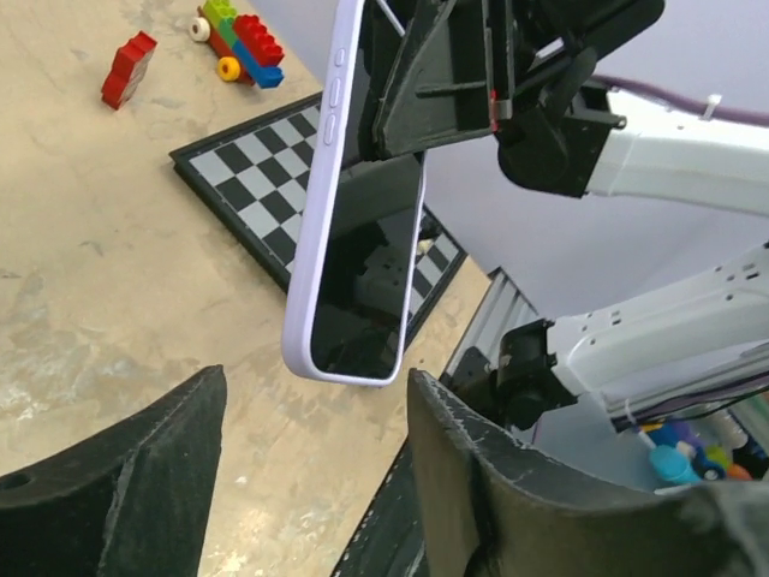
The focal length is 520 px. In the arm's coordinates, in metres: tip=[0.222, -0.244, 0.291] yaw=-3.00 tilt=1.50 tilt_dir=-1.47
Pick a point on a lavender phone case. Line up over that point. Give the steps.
Lavender phone case: pixel (316, 247)
Where the gripper would land: (85, 545)
Offset right in the image ≈ -0.003 m
Offset up in the image ≈ 0.049 m
Image right, in the arm's axes = (cos(yaw), sin(yaw)) = (cos(-3.00), sin(-3.00)) = (-0.990, -0.141)
Image up, in the arm's axes = (-sin(yaw), cos(yaw)) = (0.141, -0.990)
Move = offset right × image right + offset up × image up = -0.003 × (-0.990, -0.141) + 0.049 × (0.141, -0.990) = (0.010, -0.048) m
New position = tip + move = (0.222, -0.244) + (0.010, -0.048) = (0.232, -0.292) m
Distance to move = √(0.010² + (-0.048)²) = 0.049 m
Already lined up (within 0.02 m)? 0.049 ≥ 0.02, so no
